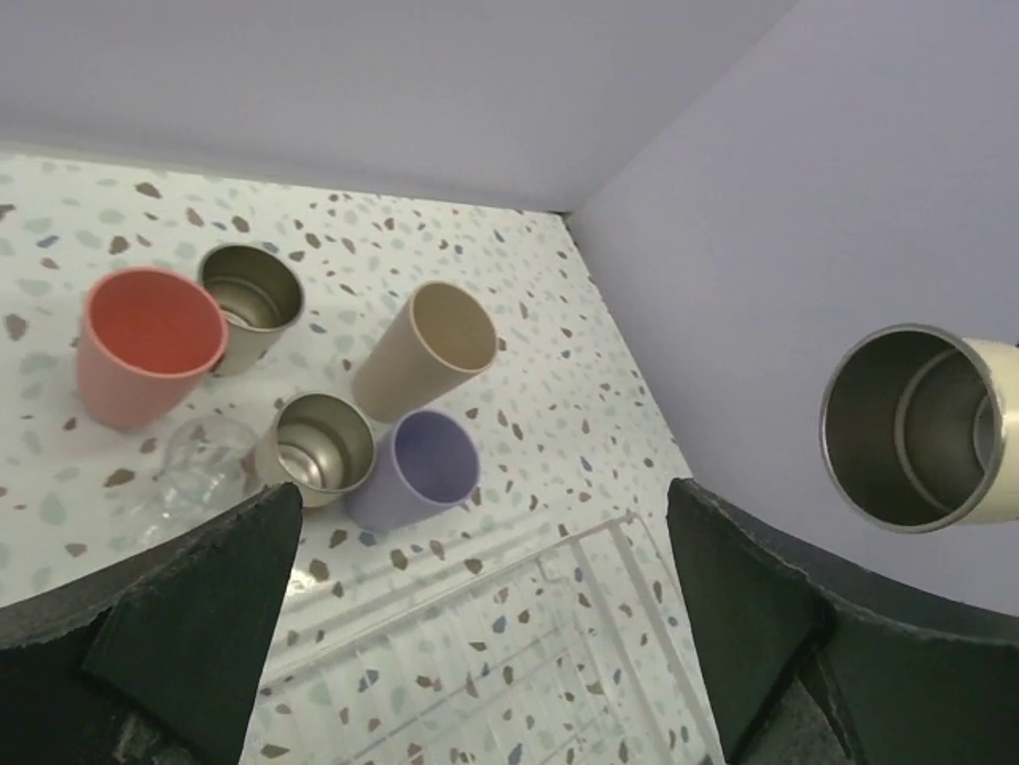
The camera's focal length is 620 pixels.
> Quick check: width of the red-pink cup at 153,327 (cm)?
Close to 10.2 centimetres.
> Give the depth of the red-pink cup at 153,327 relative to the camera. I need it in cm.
Roughly 42.1 centimetres from the viewpoint.
